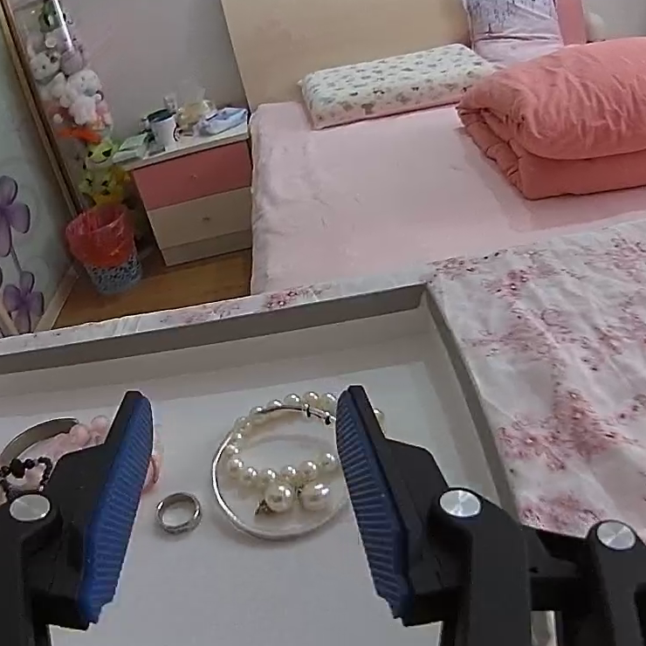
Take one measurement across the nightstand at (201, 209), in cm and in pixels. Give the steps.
Real size ≈ 46.5 cm
Opposite edges: (183, 139), (213, 255)
Size in the image = √((213 − 183)² + (255 − 139)²) = 120 px
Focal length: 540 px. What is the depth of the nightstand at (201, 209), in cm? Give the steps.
Depth = focal length × real size ÷ size in the image = 540 × 46.5 ÷ 120 = 209.2 cm
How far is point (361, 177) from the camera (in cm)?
130.0
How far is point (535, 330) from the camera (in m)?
0.274
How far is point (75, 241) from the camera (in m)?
1.973
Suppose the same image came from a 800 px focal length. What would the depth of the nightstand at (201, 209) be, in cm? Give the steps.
Depth = focal length × real size ÷ size in the image = 800 × 46.5 ÷ 120 = 310.0 cm
